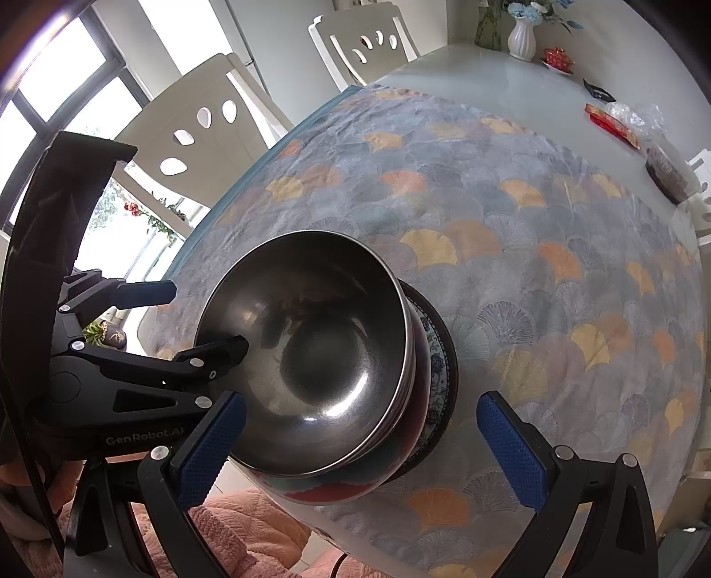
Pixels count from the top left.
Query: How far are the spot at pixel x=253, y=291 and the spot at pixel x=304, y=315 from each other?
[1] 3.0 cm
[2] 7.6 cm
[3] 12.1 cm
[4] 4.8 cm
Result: 1
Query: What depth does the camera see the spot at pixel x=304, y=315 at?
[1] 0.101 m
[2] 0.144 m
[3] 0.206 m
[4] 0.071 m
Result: 2
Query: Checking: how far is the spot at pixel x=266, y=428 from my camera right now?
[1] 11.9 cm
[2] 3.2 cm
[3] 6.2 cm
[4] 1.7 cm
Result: 1
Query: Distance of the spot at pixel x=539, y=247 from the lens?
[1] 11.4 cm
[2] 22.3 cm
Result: 2
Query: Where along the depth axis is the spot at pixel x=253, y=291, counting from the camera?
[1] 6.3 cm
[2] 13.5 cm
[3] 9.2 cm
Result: 2
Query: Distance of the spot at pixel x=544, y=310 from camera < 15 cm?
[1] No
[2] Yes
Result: 1
